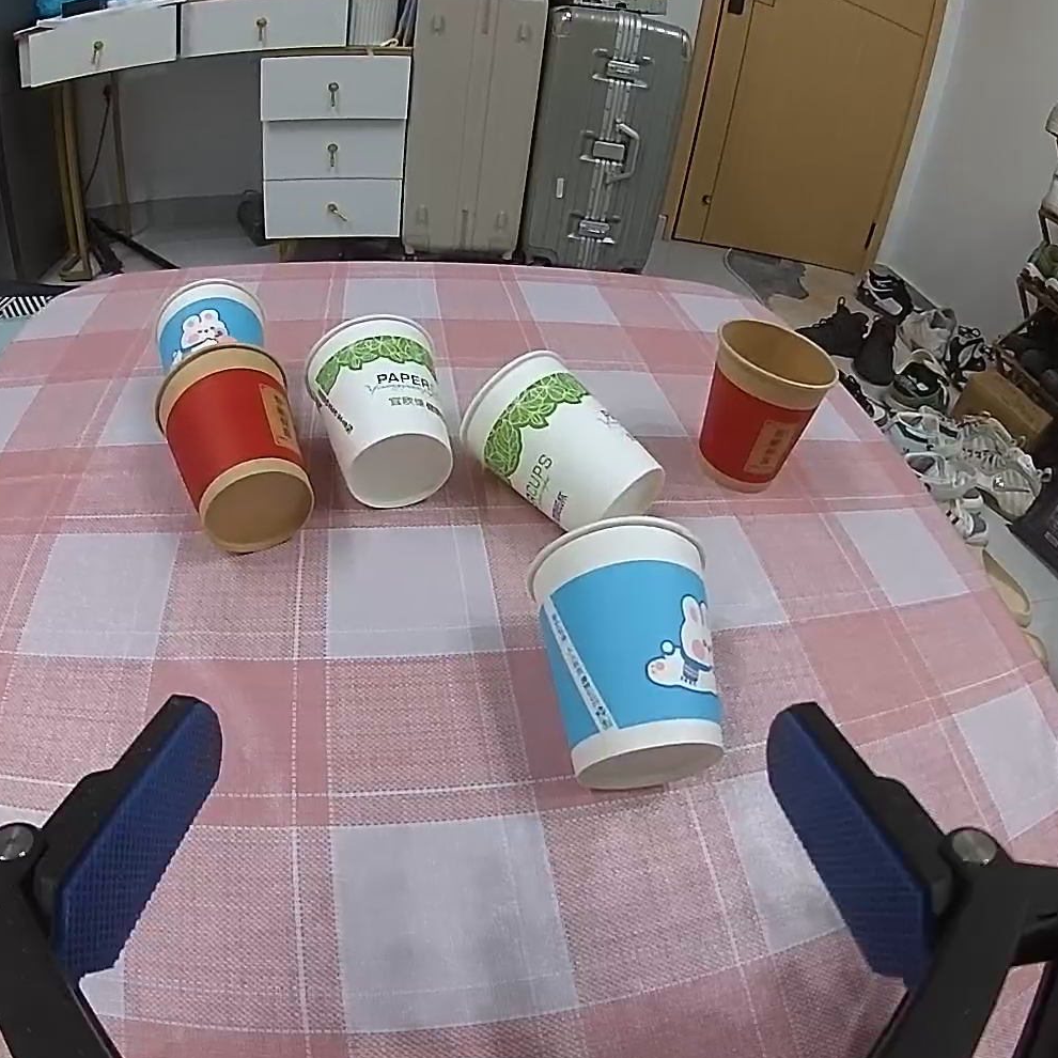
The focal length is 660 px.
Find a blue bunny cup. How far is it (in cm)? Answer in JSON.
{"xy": [634, 660], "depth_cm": 21.2}
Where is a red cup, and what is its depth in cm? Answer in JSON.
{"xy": [238, 452], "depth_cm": 27.3}
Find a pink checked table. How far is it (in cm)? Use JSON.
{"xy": [404, 890], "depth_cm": 19.9}
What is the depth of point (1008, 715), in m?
0.270
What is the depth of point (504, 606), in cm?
29.8
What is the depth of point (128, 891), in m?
0.071
